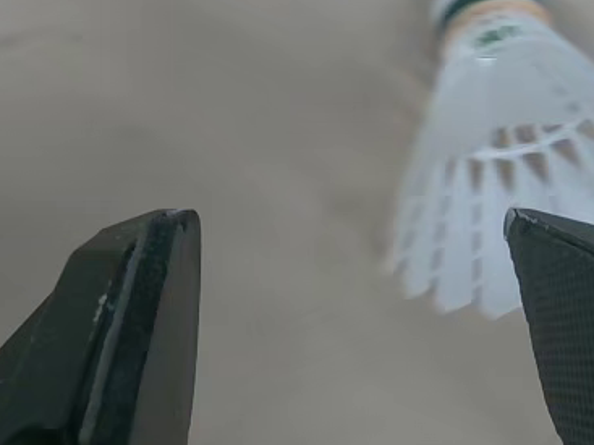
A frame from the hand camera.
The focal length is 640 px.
Camera distance of the point at x=408, y=33? Tell me briefly. Somewhere near 14.7 centimetres.
Give me the depth of the point at x=491, y=20. Tell me briefly. Close to 14.4 centimetres.
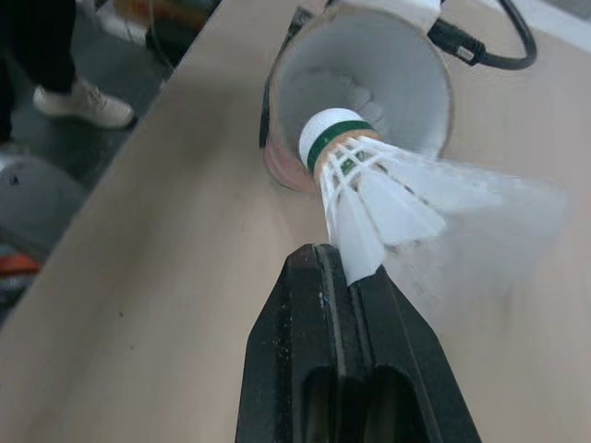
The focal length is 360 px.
Camera distance of the point at x=123, y=112? Tell me briefly. Somewhere near 106.7 centimetres.
Give me the depth of the point at x=122, y=119. Tell me briefly. Close to 106.6 centimetres.
